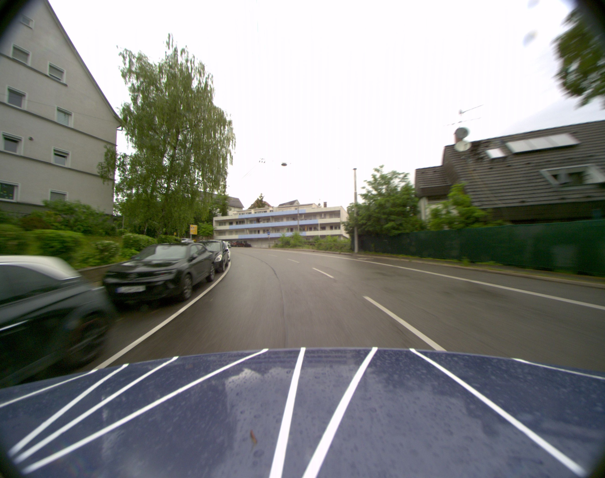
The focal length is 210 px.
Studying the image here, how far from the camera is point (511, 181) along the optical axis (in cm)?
1242

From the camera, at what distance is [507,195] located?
38.6 feet

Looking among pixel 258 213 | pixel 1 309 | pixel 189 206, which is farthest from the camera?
pixel 258 213

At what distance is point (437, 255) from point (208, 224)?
191 feet

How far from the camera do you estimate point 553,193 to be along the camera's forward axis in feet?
36.2

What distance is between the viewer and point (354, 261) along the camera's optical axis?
14.9 meters

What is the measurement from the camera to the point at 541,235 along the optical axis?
8.19 metres

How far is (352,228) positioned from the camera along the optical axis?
70.0 ft

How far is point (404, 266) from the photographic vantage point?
11713 mm

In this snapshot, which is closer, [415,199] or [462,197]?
[462,197]

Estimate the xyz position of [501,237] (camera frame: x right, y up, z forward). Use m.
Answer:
(8.79, 0.19, 9.44)

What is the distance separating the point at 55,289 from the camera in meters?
2.63

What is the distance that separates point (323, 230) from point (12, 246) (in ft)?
152

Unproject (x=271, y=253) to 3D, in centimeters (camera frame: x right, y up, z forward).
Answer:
(-372, -140, 2453)

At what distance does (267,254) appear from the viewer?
2330 centimetres

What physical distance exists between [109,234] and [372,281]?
16602 millimetres

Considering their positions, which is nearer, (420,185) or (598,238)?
(598,238)

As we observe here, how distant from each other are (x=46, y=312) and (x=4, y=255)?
4.56m

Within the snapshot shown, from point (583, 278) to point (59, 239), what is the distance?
1657cm

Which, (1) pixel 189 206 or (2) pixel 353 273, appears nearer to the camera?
(2) pixel 353 273

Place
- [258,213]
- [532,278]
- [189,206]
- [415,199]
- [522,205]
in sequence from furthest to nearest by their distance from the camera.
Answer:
[258,213] > [189,206] > [415,199] > [522,205] > [532,278]

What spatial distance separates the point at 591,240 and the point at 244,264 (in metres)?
15.4

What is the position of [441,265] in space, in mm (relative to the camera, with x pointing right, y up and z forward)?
(7096, -1224, 10967)
